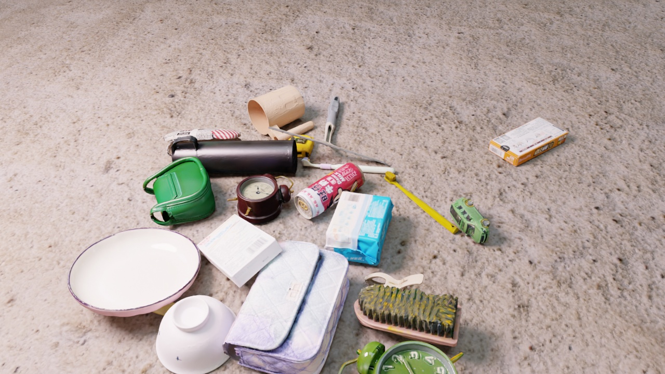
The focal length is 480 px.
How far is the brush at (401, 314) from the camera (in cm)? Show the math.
Edges: (354, 303), (459, 322)
True span across the line of sight ≈ 14.7 cm
Span in pixels = √((459 − 354)² + (322 − 303)²) = 107 px
Distance = focal length × true span ÷ span in pixels = 480 × 14.7 ÷ 107 = 65.9 cm
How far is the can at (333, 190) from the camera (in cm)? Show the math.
Edges: (297, 210), (361, 170)
True span across the line of sight ≈ 13.8 cm
Span in pixels = √((361 − 297)² + (210 − 170)²) = 75 px
Distance = focal length × true span ÷ span in pixels = 480 × 13.8 ÷ 75 = 88.3 cm
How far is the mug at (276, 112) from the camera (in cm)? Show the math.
Edges: (252, 124), (304, 104)
True span across the line of sight ≈ 12.6 cm
Span in pixels = √((304 − 252)² + (124 − 104)²) = 56 px
Distance = focal length × true span ÷ span in pixels = 480 × 12.6 ÷ 56 = 108.0 cm
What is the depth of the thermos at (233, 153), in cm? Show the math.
Edges: (170, 155), (297, 159)
True span across the line of sight ≈ 25.1 cm
Span in pixels = √((297 − 170)² + (159 − 155)²) = 127 px
Distance = focal length × true span ÷ span in pixels = 480 × 25.1 ÷ 127 = 94.9 cm
